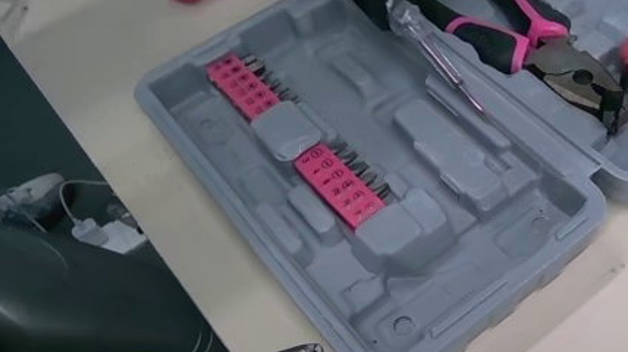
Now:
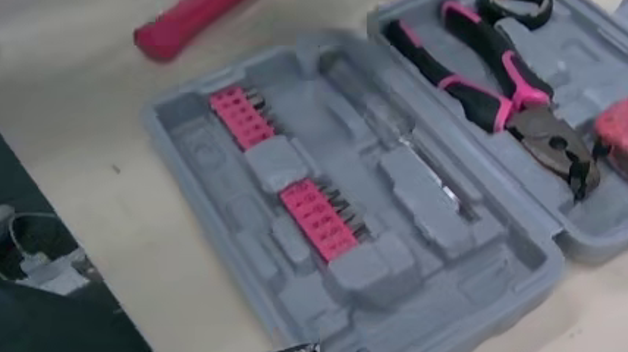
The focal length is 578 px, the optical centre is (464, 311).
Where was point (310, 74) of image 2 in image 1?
[308, 32]
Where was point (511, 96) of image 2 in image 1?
[526, 32]
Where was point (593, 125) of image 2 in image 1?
[618, 53]
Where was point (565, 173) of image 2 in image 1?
[595, 108]
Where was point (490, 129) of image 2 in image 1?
[508, 70]
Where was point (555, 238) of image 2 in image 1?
[592, 178]
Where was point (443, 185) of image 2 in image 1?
[467, 135]
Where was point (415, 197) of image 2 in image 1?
[438, 150]
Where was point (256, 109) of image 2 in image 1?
[256, 75]
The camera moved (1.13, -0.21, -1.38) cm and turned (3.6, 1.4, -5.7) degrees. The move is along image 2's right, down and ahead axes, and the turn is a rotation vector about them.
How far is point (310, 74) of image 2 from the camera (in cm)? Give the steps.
Same point in image 1: (308, 32)
Lens distortion: small
With the camera's turn undone = (308, 32) rotated by (-3.6, -1.4, 5.7) degrees = (324, 60)
Disparity in x = 324 - 310 = 14 px
Pixels from centre = 324 - 464 = -140 px
Depth = (focal length * move right - pixels from centre * move ahead) / disparity = (578 * 1.13 - (-140) * (-1.38)) / 14 = (653.14 - 193.2) / 14 = 459.94 / 14 = 32.9 cm
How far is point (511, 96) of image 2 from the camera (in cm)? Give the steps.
Same point in image 1: (526, 32)
Lens distortion: small
With the camera's turn undone = (526, 32) rotated by (-3.6, -1.4, 5.7) degrees = (535, 83)
Disparity in x = 535 - 511 = 24 px
Pixels from centre = 535 - 464 = 71 px
Depth = (focal length * move right - pixels from centre * move ahead) / disparity = (578 * 1.13 - 71 * (-1.38)) / 24 = (653.14 - (-97.98)) / 24 = 751.12 / 24 = 31.3 cm
